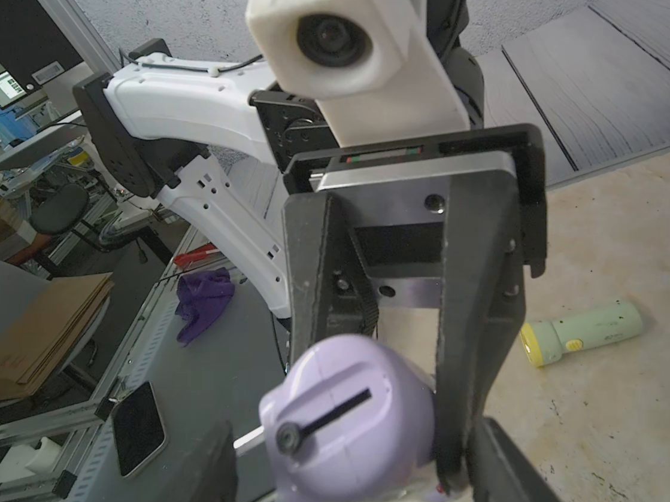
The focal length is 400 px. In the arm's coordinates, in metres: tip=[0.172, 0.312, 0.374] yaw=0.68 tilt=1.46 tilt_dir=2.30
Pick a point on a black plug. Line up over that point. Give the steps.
Black plug: at (289, 437)
Going straight down, the gripper lands at: (358, 428)
Error right in the image ≈ -0.011 m
Error up in the image ≈ -0.005 m
Image right, in the arm's axes = (cos(yaw), sin(yaw)) = (cos(0.68), sin(0.68)) = (0.778, 0.629)
Image up, in the arm's axes = (-sin(yaw), cos(yaw)) = (-0.629, 0.778)
Move = error right · image right + error up · image up = -0.011 · (0.778, 0.629) + (-0.005) · (-0.629, 0.778) = (-0.005, -0.011) m
Target = tip + move = (0.172, 0.312) + (-0.005, -0.011) = (0.167, 0.301) m
Distance to move = √((-0.005)² + (-0.011)²) = 0.012 m
Lined up to begin with (within 0.02 m)? 0.012 < 0.02, so yes
